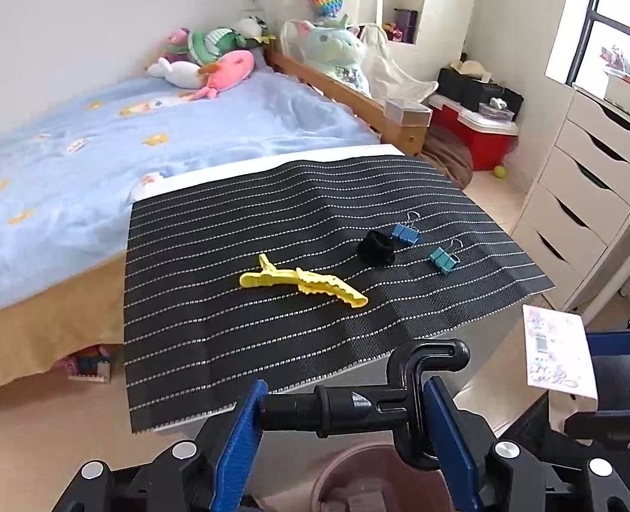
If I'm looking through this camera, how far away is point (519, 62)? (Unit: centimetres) 127.6 centimetres.
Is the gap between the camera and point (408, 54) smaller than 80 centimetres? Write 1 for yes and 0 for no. 0
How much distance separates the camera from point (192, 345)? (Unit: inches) 9.4 inches.
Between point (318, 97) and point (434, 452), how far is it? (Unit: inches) 32.8 inches.
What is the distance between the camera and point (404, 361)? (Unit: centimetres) 11.2 centimetres.
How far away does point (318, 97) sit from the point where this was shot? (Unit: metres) 0.779 metres.
